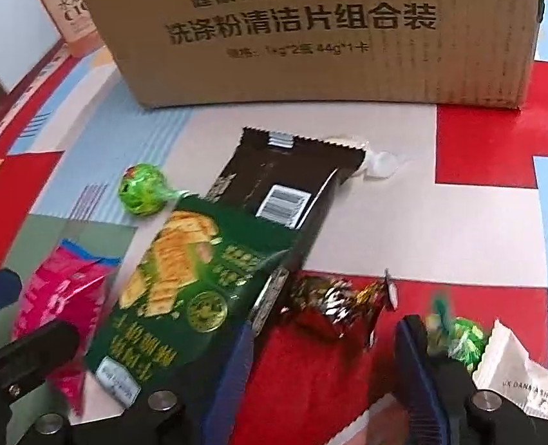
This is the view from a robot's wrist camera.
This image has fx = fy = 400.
- Does the camera see point (x=486, y=205) at a greater distance than point (x=161, y=341)?
- yes
- please estimate depth for point (x=220, y=264)
[mm]
- 135 mm
- How far back from the lens is point (x=480, y=80)? [mm]
- 160 mm
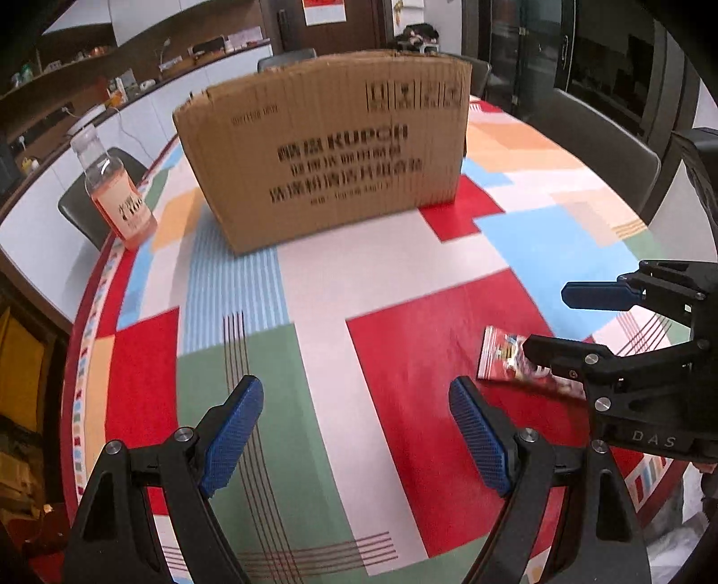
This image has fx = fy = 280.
- Does the camera see point (x=549, y=223) at a greater distance than point (x=345, y=342)?
- yes
- please estimate depth for point (x=503, y=422)
[mm]
- 78 mm
- How far back from the lens is point (x=216, y=494)? [mm]
- 136 mm
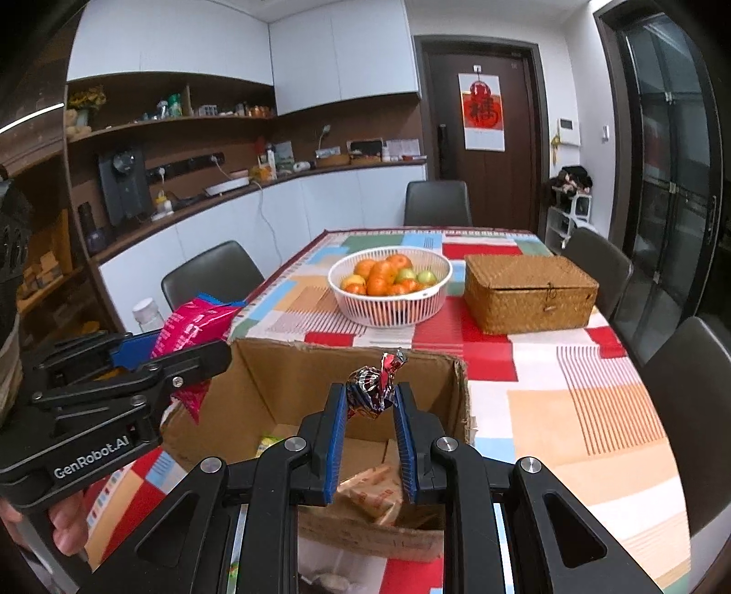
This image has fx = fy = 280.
- Does the camera see point (x=538, y=124) at a greater distance than point (x=133, y=267)?
- yes
- please estimate depth for point (x=334, y=328)
[mm]
- 542 mm
- How far back from the lens is point (x=405, y=397)? [mm]
- 100 mm
